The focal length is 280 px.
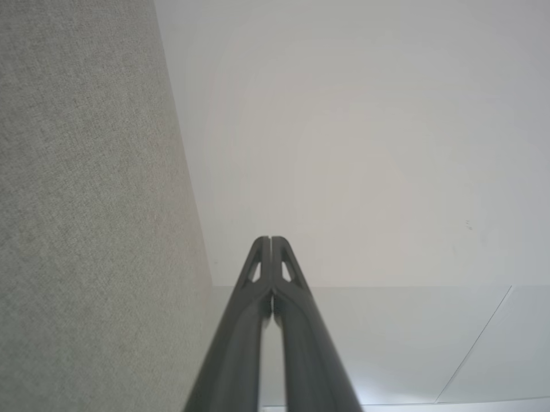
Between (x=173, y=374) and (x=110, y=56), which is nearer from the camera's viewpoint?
(x=110, y=56)

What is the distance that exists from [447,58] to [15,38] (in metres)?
0.553

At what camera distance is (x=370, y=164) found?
0.555 m

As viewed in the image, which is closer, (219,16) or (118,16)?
(118,16)

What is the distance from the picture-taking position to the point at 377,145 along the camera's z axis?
53.5 centimetres

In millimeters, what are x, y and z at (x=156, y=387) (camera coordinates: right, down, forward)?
(-117, 181, 267)

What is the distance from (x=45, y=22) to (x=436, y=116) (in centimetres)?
55.3

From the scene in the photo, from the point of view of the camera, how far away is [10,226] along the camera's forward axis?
0.132 m

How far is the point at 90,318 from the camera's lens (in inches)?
7.22

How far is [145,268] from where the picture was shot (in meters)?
0.258

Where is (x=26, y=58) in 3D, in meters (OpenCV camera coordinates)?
(-0.130, -0.078, 0.144)

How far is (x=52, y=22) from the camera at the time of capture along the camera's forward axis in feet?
0.532

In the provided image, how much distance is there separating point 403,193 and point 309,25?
0.364 m

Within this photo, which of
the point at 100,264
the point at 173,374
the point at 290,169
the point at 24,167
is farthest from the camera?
the point at 290,169

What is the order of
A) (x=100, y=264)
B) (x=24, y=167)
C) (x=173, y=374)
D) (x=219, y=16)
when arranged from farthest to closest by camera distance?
1. (x=219, y=16)
2. (x=173, y=374)
3. (x=100, y=264)
4. (x=24, y=167)

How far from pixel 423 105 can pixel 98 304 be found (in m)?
0.554

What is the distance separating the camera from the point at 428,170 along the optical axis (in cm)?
55.9

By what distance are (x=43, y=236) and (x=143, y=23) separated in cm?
24.4

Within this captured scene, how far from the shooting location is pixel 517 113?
495mm

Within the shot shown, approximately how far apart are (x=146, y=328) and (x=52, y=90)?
0.670 ft

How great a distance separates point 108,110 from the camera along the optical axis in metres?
0.213

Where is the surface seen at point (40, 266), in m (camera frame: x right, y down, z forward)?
(-0.127, 0.033, 0.148)
